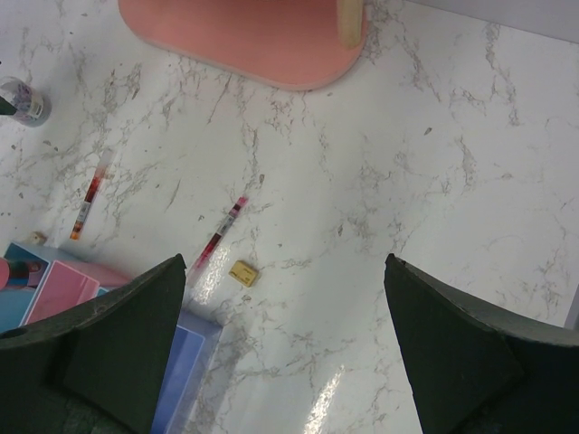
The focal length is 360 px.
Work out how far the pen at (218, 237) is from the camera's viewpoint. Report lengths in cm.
48.0
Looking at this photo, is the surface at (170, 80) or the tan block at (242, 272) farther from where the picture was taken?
surface at (170, 80)
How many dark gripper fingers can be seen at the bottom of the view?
Two gripper fingers
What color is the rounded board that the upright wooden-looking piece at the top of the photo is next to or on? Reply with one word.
Pink
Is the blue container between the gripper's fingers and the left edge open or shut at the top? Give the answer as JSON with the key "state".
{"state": "open"}
